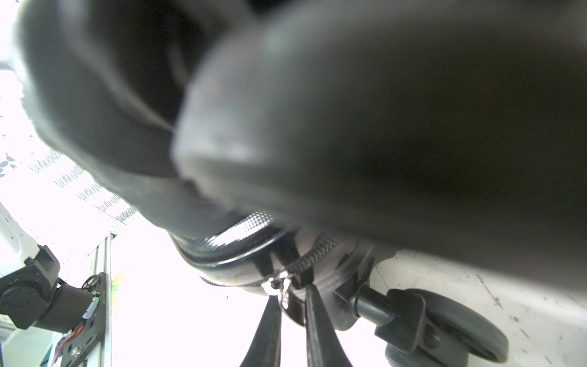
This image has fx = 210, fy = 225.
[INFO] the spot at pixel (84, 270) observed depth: 54.9 centimetres
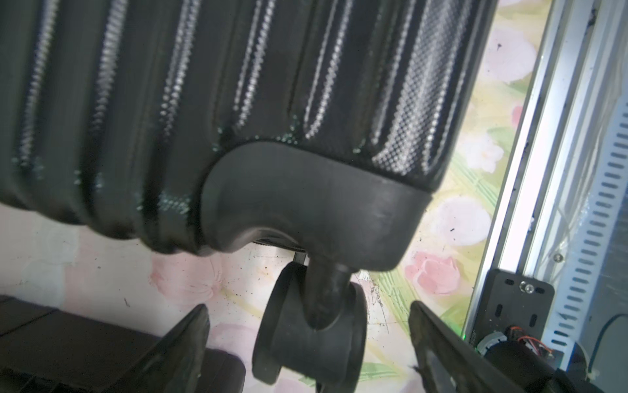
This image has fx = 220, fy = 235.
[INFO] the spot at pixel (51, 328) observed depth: 27.8 centimetres
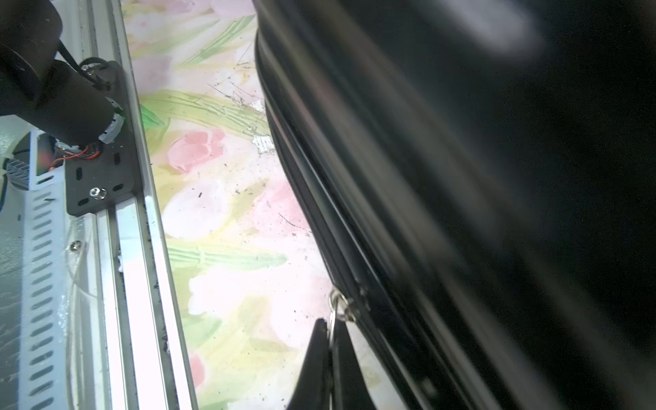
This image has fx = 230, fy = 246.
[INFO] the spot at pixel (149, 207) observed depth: 24.3 centimetres
